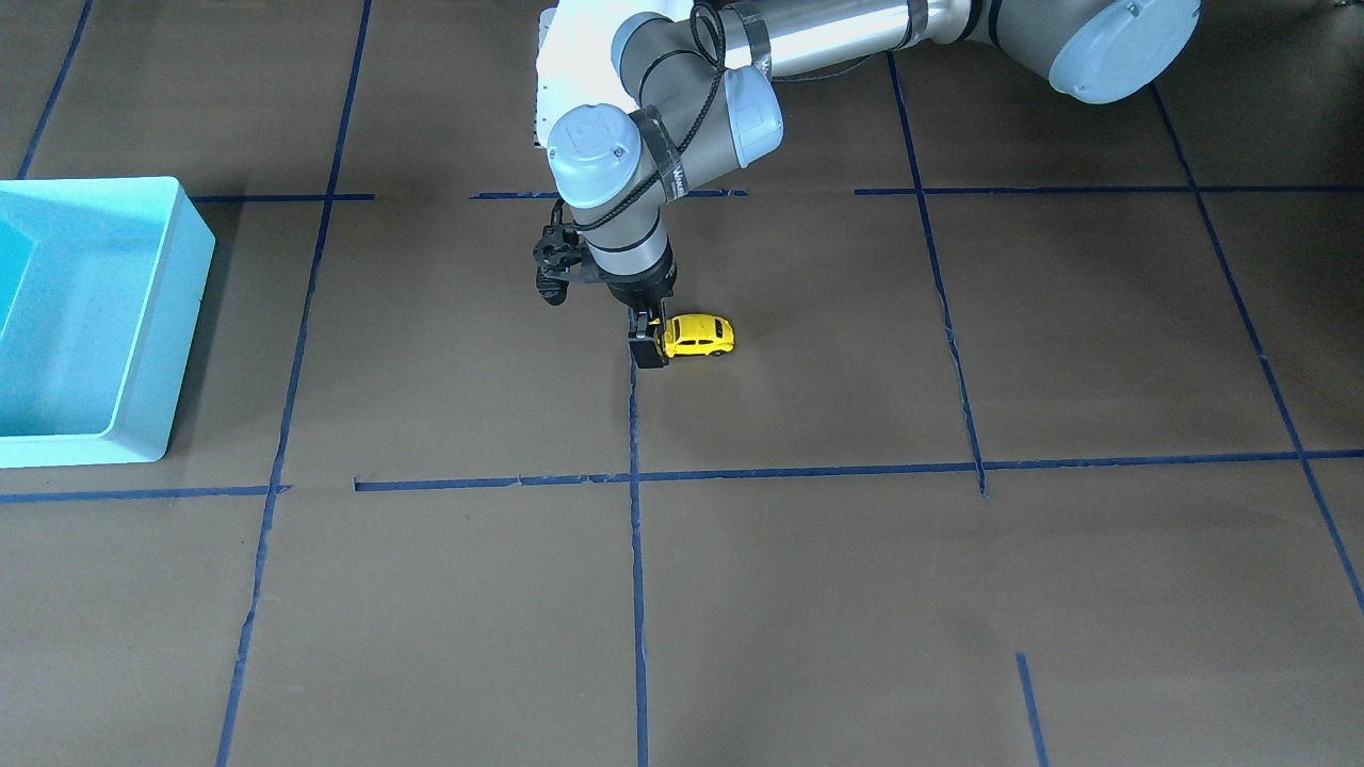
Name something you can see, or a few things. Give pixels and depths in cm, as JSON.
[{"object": "teal plastic bin", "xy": [103, 281], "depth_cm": 90.1}]
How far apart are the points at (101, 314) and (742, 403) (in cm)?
77.4
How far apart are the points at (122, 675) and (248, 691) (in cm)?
12.8
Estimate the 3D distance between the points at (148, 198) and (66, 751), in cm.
60.1
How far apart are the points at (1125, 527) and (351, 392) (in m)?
0.91
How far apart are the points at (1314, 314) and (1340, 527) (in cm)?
29.4
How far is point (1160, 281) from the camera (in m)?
0.97
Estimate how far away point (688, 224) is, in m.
0.97
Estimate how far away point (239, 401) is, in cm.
85.0
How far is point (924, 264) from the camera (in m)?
0.97
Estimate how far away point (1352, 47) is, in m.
1.19
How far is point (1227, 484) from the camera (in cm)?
85.8
